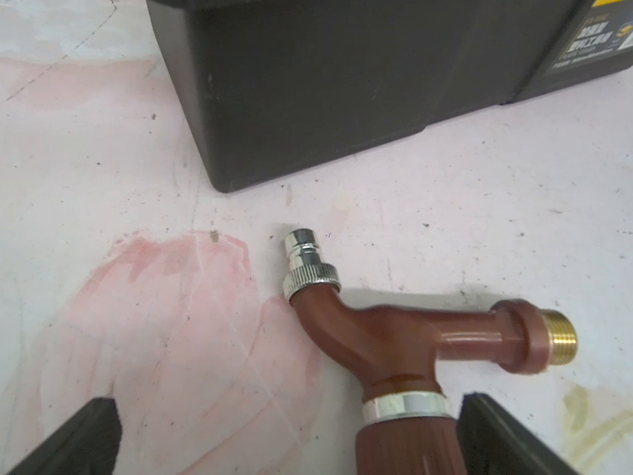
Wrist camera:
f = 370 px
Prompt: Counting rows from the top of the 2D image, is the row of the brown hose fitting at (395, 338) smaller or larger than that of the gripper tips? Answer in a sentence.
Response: The row number is smaller for the brown hose fitting at (395, 338).

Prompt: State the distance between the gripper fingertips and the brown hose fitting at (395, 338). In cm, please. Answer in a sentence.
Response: The brown hose fitting at (395, 338) is 5.5 cm away.

